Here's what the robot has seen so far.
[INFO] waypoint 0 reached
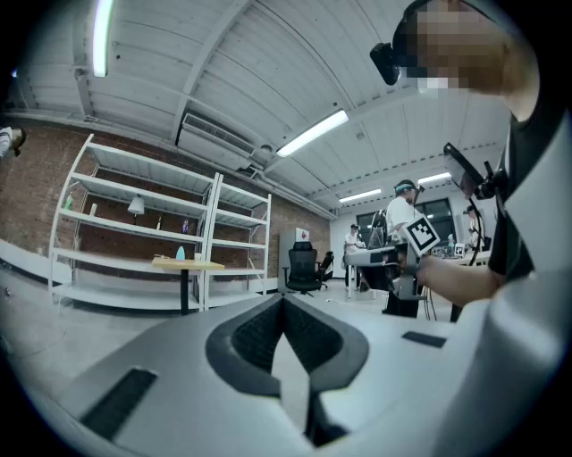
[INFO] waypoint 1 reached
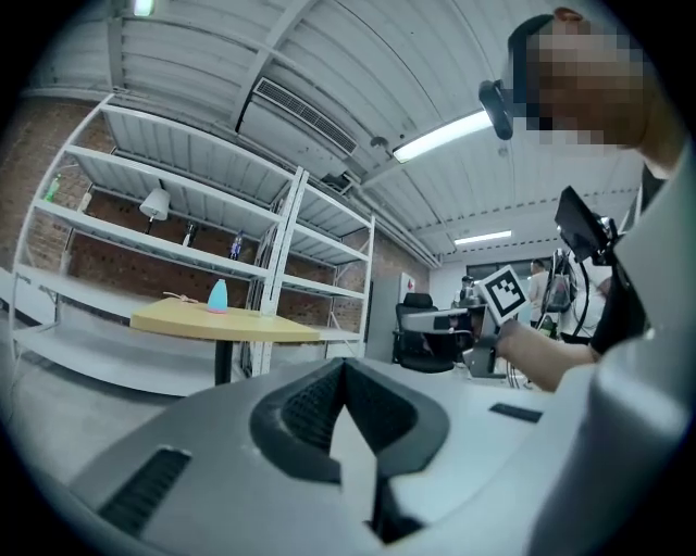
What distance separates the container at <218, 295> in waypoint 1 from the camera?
Approximately 1.9 feet.

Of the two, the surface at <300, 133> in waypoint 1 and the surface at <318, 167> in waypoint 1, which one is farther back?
It would be the surface at <318, 167> in waypoint 1.

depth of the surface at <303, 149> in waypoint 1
5.2 feet, roughly.

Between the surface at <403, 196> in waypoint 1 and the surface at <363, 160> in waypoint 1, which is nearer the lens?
The nearer one is the surface at <363, 160> in waypoint 1.

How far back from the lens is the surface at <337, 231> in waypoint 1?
I'd estimate 7.1 feet.

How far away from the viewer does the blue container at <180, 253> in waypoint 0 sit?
That's 3.5 feet.

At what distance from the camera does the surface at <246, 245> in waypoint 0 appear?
Its depth is about 6.6 feet.

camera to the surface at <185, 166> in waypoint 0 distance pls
Looks like 6.6 feet.

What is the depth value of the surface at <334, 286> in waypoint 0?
I'd say 11.8 feet.

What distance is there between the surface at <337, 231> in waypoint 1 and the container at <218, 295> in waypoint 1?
Roughly 5.8 feet in a straight line.

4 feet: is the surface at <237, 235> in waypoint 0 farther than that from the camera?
yes

